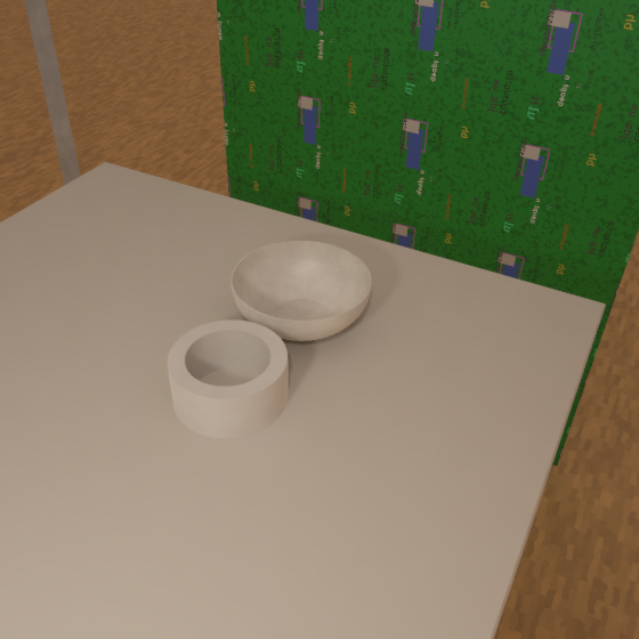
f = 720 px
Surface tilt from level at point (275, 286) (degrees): 38
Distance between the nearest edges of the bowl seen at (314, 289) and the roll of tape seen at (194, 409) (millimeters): 8
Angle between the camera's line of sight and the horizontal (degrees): 38
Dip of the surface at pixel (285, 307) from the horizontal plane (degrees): 1
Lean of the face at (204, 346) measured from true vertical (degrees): 0
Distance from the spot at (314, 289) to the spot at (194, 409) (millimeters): 229
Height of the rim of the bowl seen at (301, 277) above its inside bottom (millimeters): 51
